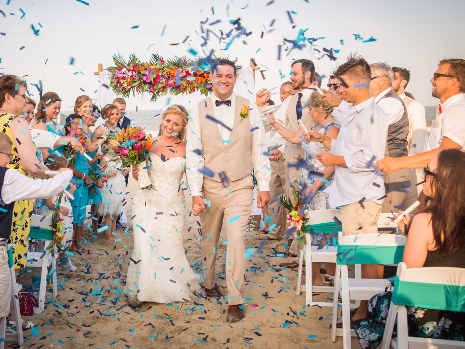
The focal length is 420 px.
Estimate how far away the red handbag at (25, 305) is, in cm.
455.9
